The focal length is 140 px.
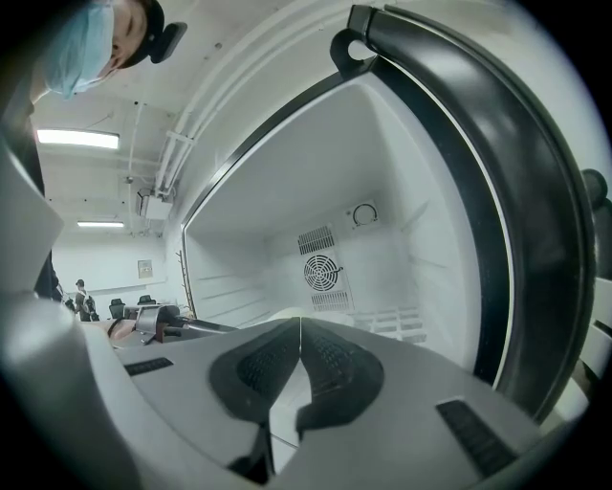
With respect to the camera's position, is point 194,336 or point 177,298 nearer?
point 194,336

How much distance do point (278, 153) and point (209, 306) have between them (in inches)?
11.92

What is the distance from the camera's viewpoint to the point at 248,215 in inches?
10.31

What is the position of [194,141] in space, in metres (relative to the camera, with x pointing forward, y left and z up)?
(1.239, 1.263, 1.227)

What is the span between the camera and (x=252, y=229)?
1.089 ft

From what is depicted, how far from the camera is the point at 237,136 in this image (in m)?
1.228

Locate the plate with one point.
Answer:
(295, 312)

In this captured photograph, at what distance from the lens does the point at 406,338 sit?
12.4cm

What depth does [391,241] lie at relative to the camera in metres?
0.237

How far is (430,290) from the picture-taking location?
102 mm

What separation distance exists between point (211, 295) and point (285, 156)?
0.292m

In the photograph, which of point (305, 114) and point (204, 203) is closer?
point (305, 114)

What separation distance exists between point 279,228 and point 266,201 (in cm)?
13.6

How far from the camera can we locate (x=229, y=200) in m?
0.199

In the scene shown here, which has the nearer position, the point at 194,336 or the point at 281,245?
the point at 194,336

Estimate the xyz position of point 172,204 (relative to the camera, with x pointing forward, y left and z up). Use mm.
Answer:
(2371, 2722, 864)

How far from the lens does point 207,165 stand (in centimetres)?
156.1

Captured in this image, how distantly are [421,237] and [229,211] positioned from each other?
10.53 inches
